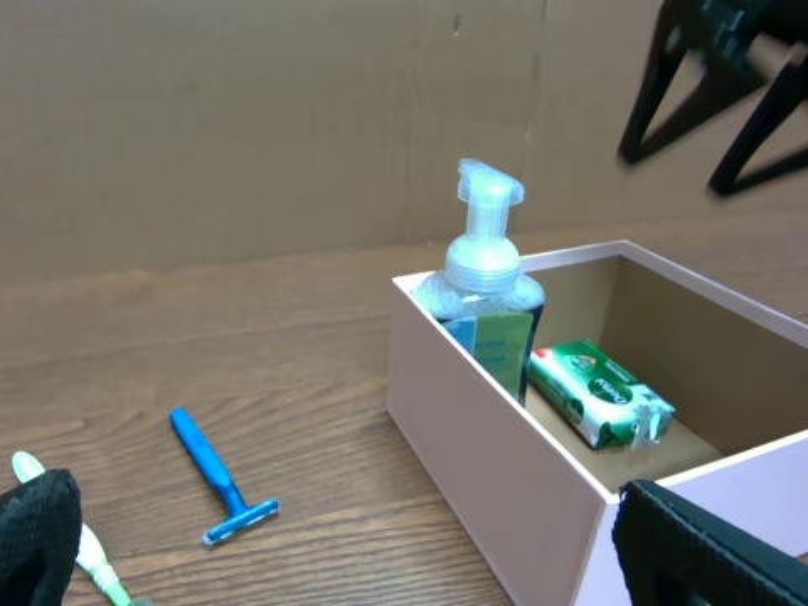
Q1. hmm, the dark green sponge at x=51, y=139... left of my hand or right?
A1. I'd need a view that shows the dark green sponge, and this one doesn't.

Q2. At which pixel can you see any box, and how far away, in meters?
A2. x=519, y=440, 0.228m

